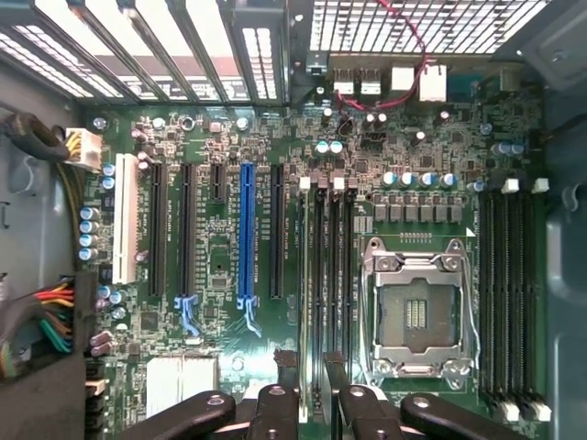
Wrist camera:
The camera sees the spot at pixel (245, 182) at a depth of 24.1 centimeters.
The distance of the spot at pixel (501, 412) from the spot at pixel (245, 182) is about 22.3 centimeters.
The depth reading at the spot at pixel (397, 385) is 24.6 centimeters.
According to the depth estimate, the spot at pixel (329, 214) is 24.9 centimeters from the camera.
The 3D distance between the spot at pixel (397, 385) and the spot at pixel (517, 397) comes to 7.8 centimeters.
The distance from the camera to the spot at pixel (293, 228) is 25.0 centimeters.
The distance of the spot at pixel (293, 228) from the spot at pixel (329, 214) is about 2.7 centimeters.
